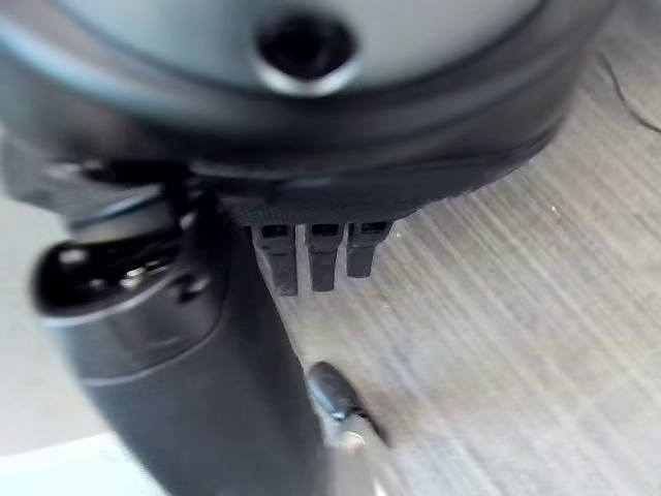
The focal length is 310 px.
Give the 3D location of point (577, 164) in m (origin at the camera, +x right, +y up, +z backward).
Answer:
(0.544, 0.206, -0.685)

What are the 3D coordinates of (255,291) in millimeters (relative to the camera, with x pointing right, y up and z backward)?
(-16, -7, -67)

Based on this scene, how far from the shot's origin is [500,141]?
6.6 centimetres

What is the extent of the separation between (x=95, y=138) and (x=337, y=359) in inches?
24.35

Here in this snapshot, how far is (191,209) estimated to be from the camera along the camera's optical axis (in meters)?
0.057

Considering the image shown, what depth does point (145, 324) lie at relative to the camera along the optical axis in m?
0.051

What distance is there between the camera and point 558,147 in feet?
2.305

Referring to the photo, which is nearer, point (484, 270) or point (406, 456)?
point (406, 456)

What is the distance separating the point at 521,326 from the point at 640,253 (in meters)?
0.288

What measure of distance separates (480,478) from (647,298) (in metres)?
0.464

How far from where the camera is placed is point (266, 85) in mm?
50

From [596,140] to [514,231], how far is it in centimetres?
30.2

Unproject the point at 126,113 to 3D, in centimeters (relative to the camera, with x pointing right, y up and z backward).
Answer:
(-3.1, 2.2, -4.7)

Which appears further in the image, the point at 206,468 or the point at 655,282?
the point at 655,282

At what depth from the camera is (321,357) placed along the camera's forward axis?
63.0cm

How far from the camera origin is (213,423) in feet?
0.213

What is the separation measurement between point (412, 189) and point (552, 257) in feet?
2.314

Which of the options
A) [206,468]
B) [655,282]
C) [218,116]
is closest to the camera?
[218,116]

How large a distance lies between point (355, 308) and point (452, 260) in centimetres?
22.6

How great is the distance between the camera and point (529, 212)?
0.663 meters

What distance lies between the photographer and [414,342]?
615 mm

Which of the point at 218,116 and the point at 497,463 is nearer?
the point at 218,116

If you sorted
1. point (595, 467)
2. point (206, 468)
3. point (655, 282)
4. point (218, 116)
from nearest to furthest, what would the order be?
point (218, 116), point (206, 468), point (595, 467), point (655, 282)
